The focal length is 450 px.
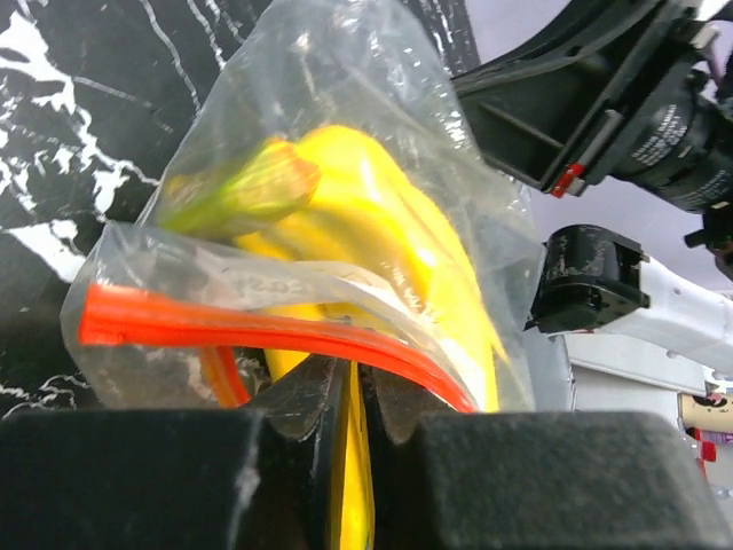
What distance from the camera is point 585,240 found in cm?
37.9

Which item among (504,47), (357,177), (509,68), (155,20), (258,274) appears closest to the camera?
(258,274)

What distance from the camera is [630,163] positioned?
0.794ft

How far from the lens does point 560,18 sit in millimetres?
229

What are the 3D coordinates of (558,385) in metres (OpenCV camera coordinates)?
(0.355, 0.191, 0.793)

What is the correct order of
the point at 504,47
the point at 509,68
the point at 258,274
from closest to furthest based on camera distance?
the point at 258,274, the point at 509,68, the point at 504,47

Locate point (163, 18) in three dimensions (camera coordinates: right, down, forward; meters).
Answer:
(-0.087, -0.115, 0.197)

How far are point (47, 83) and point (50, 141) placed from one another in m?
0.021

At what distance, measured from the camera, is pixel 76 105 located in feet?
0.540

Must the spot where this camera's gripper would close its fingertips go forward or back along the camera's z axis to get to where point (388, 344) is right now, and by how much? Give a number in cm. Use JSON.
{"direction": "back", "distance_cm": 4.0}

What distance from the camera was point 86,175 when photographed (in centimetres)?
16.7

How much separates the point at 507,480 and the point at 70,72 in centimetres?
19.9

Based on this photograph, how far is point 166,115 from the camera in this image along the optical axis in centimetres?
19.5

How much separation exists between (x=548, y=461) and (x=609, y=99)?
233 millimetres

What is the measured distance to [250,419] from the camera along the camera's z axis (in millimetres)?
37

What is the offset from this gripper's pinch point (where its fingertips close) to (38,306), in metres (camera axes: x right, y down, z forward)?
(-0.107, -0.009, 0.002)

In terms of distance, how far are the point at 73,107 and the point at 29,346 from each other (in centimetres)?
8.8

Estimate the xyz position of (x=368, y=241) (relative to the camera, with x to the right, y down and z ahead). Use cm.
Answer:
(0.3, -1.1, 13.9)

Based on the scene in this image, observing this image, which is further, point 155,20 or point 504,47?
point 504,47

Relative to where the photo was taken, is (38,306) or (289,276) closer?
(289,276)

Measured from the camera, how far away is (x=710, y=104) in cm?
23.0

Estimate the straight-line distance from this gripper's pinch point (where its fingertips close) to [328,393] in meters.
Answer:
0.062

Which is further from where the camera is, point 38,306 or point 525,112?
point 525,112

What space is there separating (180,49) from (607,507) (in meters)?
0.232

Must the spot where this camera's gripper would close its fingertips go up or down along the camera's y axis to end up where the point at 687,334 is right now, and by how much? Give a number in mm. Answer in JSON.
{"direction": "down", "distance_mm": 30}

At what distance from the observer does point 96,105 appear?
17.1cm

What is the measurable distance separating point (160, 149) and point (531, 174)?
186 millimetres
